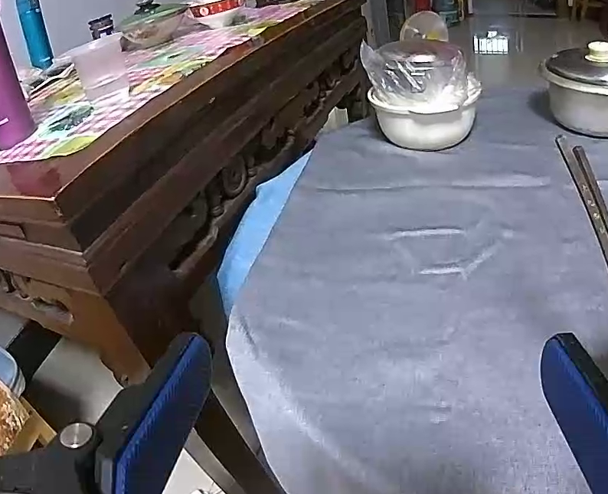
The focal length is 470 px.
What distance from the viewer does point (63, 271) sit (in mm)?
426

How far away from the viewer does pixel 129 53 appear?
0.89m

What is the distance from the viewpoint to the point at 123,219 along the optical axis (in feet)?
1.44

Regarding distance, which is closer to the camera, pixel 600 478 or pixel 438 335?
pixel 600 478

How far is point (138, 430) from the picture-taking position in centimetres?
8.6

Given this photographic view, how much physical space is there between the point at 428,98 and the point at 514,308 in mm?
355

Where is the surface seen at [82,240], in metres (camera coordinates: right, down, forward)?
(-0.203, -0.003, 0.396)

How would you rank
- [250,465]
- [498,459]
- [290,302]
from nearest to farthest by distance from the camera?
[498,459]
[290,302]
[250,465]

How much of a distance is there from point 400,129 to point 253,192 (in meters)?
0.24

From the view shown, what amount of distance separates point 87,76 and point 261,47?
254 millimetres

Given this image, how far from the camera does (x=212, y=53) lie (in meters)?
0.64

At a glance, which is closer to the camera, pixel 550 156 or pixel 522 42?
pixel 550 156

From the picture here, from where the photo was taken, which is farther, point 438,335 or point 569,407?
point 438,335

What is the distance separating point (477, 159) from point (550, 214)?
0.17 metres

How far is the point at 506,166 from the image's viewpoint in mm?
622

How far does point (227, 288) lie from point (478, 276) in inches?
10.96

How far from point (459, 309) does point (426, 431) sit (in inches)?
5.47

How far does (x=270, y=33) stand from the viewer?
702mm

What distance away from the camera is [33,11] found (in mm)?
931

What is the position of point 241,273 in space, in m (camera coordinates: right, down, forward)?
(-0.073, 0.031, 0.549)

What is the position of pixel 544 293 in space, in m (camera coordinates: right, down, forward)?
(0.237, 0.050, 0.423)

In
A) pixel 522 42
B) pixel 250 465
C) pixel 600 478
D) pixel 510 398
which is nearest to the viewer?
pixel 600 478

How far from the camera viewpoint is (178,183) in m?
0.51
